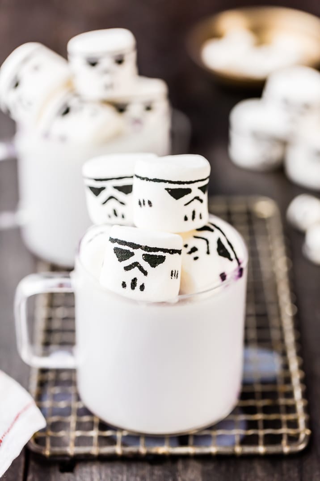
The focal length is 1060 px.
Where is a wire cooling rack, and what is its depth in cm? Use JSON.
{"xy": [263, 364], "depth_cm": 57.7}
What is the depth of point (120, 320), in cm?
49.1
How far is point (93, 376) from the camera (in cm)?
52.5
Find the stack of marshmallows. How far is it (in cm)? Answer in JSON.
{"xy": [155, 227], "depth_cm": 48.2}
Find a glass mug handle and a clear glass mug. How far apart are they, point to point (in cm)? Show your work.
Glass mug handle: pixel (21, 318), depth ≈ 53.2 cm
Clear glass mug: pixel (147, 352), depth ≈ 49.7 cm
Gap in the image plane ≈ 6.5 cm
Depth gap = 53.2 − 49.7 = 3.5 cm
Straight-line distance = √(gap in the image plane² + depth gap²) = √(6.5² + 3.5²) = 7.4 cm
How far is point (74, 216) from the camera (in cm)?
63.6
